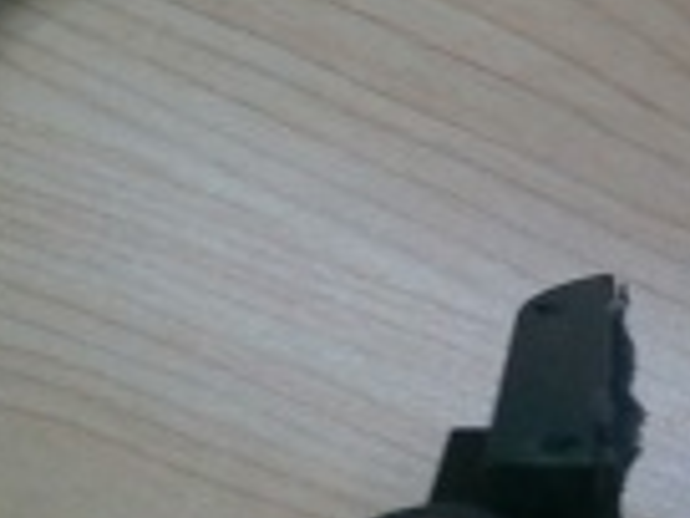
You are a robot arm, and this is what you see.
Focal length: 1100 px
Question: Can you tell me which is farther away, the spot at [32, 236] or the spot at [443, 352]?
a) the spot at [443, 352] b) the spot at [32, 236]
Answer: b) the spot at [32, 236]

Question: What's the range from the camera to the spot at [149, 429]?
a) 277 mm b) 80 mm c) 149 mm d) 515 mm
Answer: c) 149 mm

Question: Tell me how far into the scene the spot at [585, 225] sits, measured from the camera.
a) 281 mm b) 145 mm
Answer: b) 145 mm

Question: How far away from the viewer does the spot at [662, 281] sit?
a) 73 mm b) 497 mm c) 262 mm d) 138 mm
Answer: d) 138 mm

Question: distance from camera to the spot at [342, 215]?
a) 156 mm b) 101 mm
Answer: a) 156 mm

